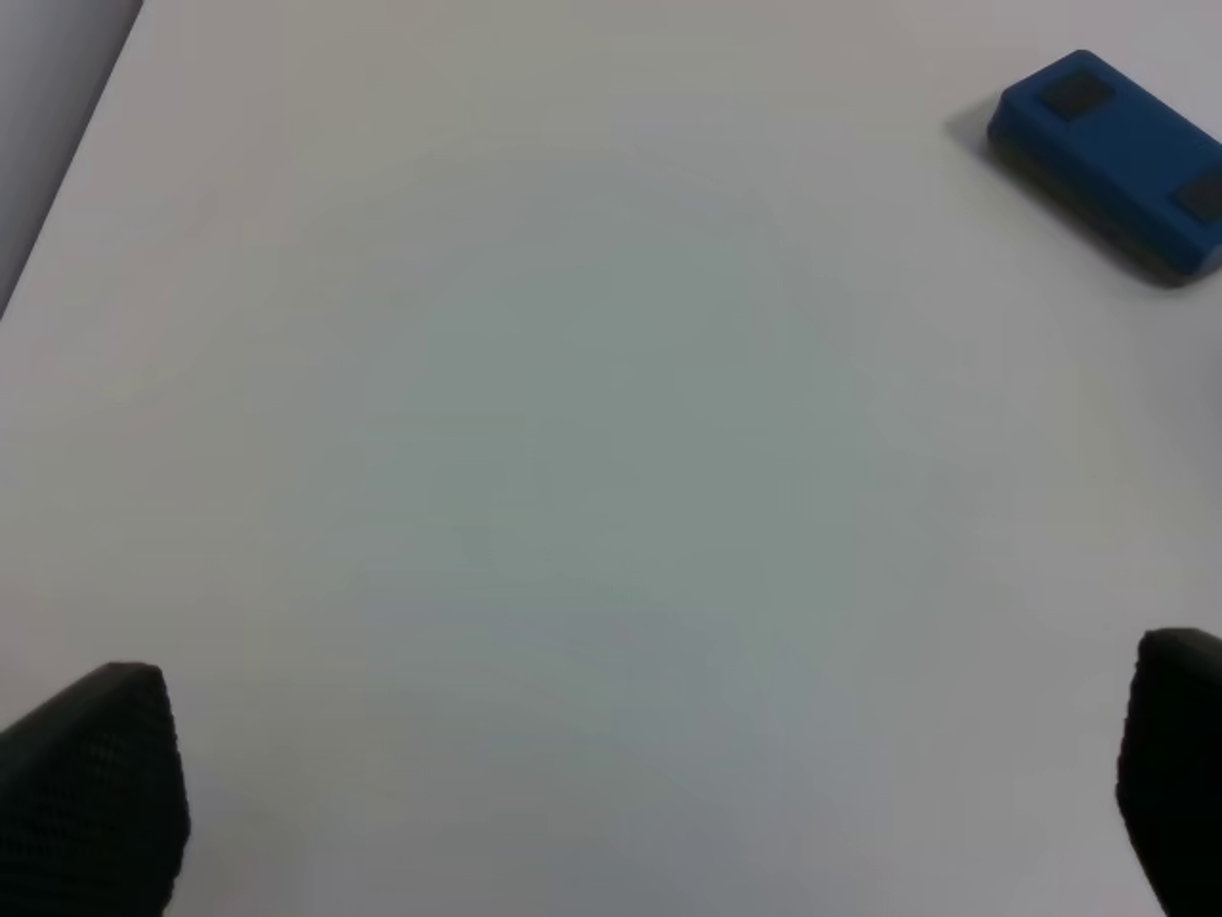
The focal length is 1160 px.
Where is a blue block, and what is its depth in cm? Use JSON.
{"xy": [1079, 125], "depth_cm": 49.0}
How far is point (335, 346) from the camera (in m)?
0.45
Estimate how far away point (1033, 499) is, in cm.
42.0
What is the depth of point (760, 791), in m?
0.36
